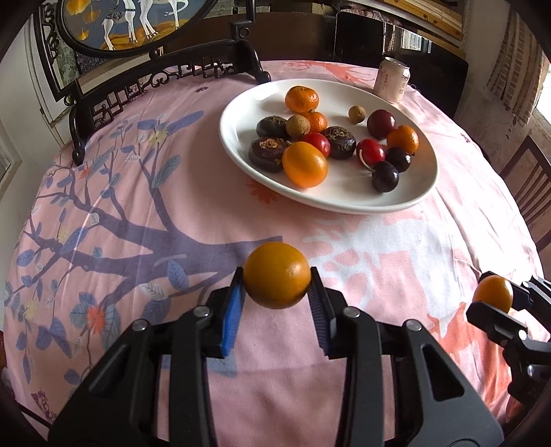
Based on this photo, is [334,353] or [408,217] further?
[408,217]

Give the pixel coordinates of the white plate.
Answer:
(241, 151)

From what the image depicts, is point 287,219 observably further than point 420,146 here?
No

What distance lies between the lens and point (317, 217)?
0.582 feet

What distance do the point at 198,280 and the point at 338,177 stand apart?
0.506 ft

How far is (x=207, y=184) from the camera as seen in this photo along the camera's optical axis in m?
0.191

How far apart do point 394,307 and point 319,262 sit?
72 mm

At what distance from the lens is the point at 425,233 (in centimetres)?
16.8

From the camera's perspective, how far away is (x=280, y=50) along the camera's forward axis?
0.789 meters

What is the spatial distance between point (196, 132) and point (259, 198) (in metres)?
0.133

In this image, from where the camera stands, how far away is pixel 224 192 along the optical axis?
7.35 inches

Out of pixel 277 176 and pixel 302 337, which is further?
pixel 277 176

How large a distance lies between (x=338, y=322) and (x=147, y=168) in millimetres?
241

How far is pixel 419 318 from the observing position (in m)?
0.128

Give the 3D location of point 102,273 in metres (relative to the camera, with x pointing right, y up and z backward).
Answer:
(-0.158, -0.050, -0.140)

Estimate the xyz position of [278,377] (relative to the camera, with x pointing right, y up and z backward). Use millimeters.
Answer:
(1, -104, -110)

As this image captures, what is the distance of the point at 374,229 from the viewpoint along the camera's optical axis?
0.560ft

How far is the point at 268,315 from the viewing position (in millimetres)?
133
